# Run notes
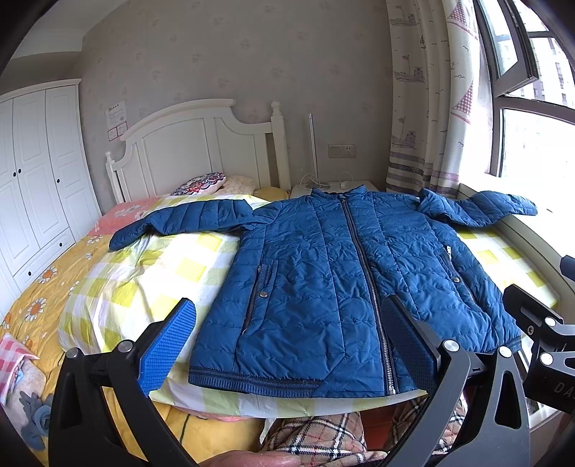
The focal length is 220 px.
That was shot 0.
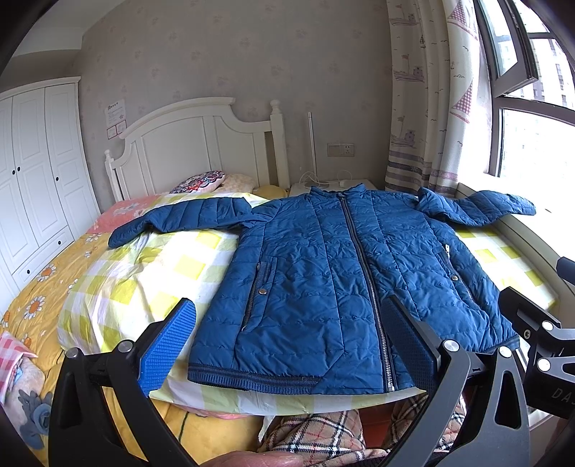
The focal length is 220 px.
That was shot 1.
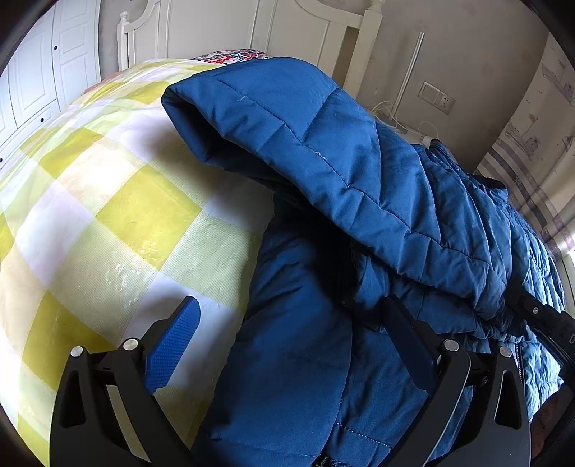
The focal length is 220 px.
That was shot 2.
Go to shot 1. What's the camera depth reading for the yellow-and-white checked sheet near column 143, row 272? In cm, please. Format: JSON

{"value_cm": 38}

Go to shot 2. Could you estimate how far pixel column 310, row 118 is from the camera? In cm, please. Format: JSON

{"value_cm": 11}

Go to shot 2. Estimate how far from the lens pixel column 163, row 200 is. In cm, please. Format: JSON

{"value_cm": 13}

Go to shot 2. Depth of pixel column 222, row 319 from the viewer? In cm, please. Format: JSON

{"value_cm": 12}

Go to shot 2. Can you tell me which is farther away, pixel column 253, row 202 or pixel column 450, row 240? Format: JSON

{"value": "pixel column 253, row 202"}

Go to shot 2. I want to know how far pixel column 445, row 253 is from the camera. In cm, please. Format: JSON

{"value_cm": 10}

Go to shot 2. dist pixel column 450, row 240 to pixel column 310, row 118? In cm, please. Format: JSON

{"value_cm": 11}

